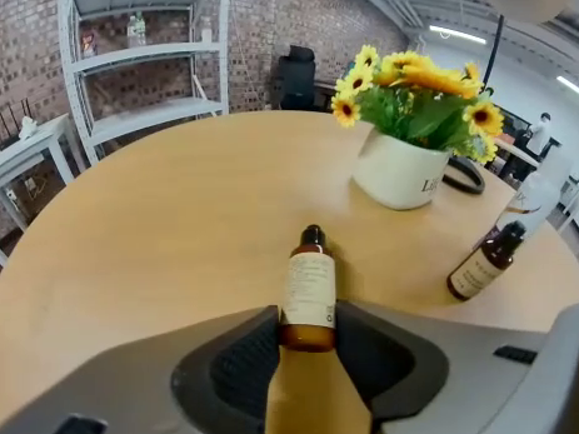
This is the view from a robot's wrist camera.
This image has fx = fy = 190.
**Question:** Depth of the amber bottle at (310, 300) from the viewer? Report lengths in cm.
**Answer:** 9.7 centimetres

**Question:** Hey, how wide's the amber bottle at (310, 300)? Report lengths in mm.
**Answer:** 27 millimetres

